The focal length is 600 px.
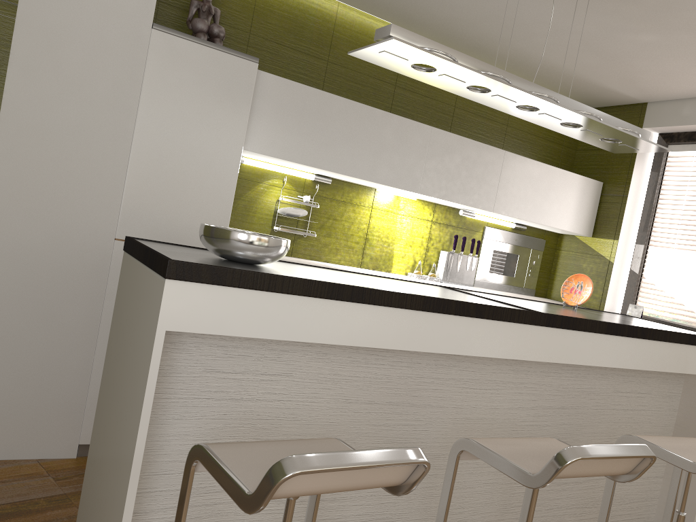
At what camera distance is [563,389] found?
9.22 ft

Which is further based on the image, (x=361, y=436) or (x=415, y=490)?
(x=415, y=490)

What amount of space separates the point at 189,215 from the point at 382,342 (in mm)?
1419

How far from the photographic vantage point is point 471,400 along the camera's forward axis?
8.30ft

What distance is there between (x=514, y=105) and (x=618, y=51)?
4.60ft

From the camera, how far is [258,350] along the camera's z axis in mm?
2018

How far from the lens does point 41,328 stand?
272 centimetres

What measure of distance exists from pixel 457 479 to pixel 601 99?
3.31m

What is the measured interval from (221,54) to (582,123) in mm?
1746

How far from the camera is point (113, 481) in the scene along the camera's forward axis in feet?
5.97

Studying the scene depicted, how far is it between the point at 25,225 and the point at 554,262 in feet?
12.8

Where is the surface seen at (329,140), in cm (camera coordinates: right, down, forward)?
(-10, -69, 346)

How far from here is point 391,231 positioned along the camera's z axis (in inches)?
164

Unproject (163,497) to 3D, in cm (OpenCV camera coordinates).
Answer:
(-59, 75, 192)

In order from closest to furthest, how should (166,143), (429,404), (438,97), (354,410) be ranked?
1. (354,410)
2. (429,404)
3. (166,143)
4. (438,97)

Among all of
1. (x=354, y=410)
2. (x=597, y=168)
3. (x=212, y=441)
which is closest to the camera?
(x=212, y=441)

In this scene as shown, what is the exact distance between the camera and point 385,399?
7.57 feet

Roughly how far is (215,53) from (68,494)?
2.11 metres

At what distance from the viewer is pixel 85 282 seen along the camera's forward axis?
279 centimetres

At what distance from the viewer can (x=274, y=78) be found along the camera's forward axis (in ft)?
10.7

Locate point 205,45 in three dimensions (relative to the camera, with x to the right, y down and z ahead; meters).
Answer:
(-0.69, -1.04, 2.92)

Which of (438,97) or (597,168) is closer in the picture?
(438,97)
